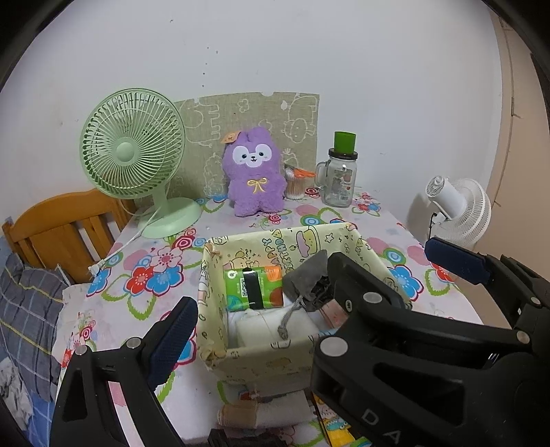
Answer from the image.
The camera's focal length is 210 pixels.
Please check if the purple plush toy at pixel <251, 163>'s width goes beyond 54 millimetres. Return a boolean. True
Who's farther from the camera here, the fabric box at pixel <287, 247> or the purple plush toy at pixel <251, 163>? The purple plush toy
Taking depth into account, what's the distance between the fabric box at pixel <287, 247> and the purple plush toy at pixel <251, 163>? 261 millimetres
